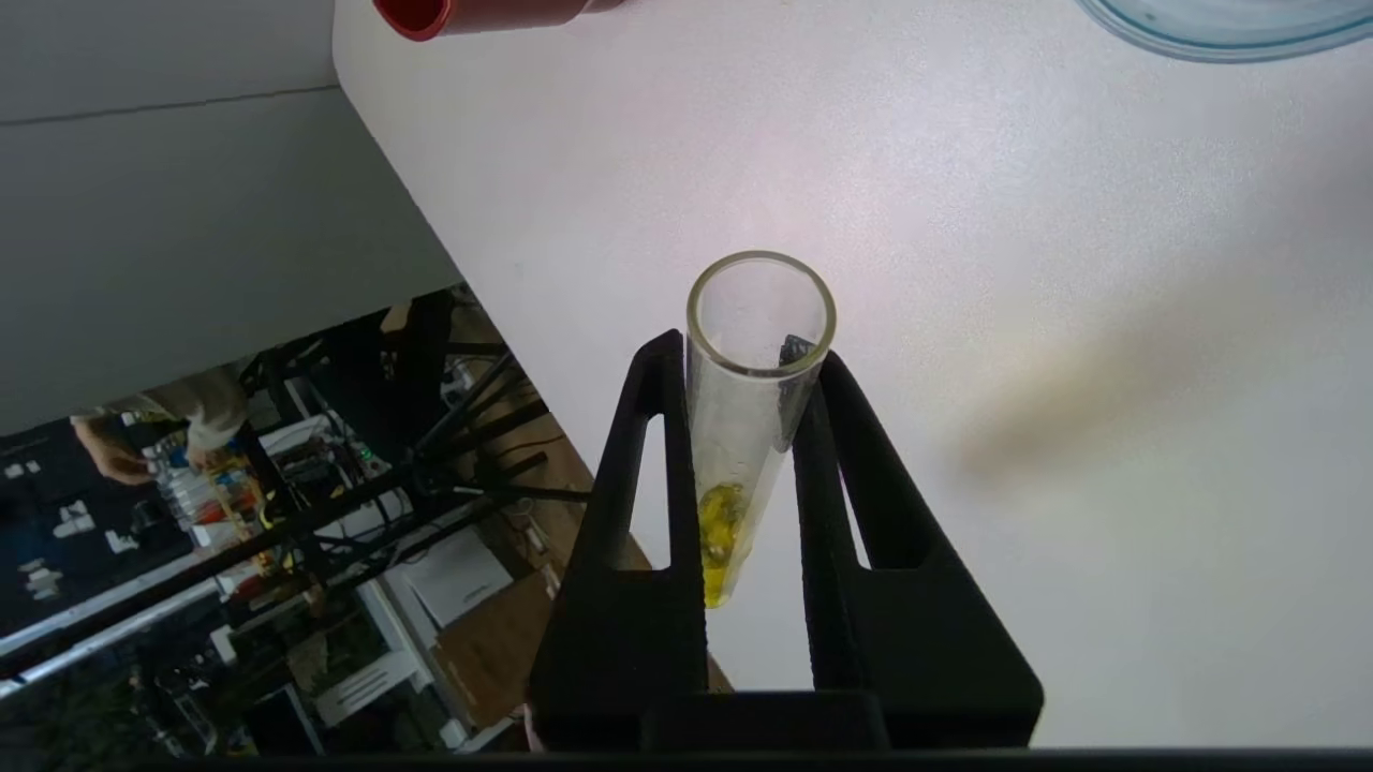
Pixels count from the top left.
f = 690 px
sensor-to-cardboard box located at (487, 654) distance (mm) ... 2388
